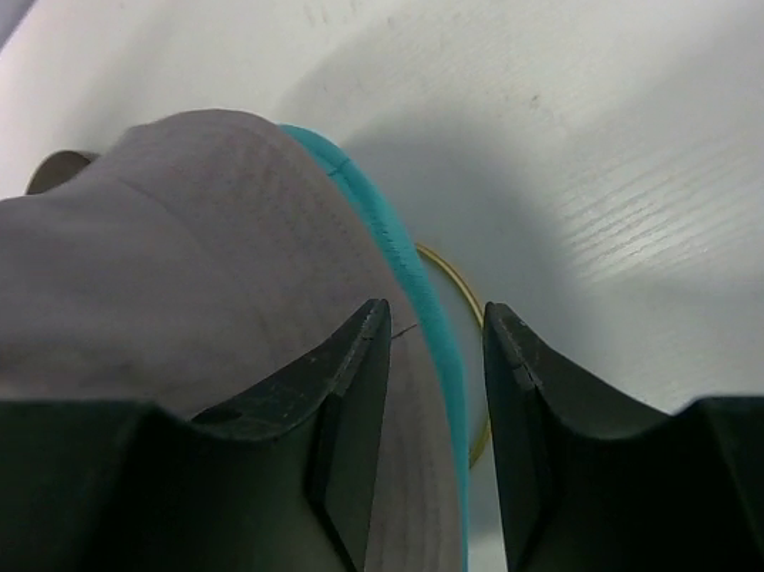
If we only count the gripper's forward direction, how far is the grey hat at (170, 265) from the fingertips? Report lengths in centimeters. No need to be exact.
2 centimeters
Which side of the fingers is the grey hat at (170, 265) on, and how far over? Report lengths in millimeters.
Left by 77 millimeters
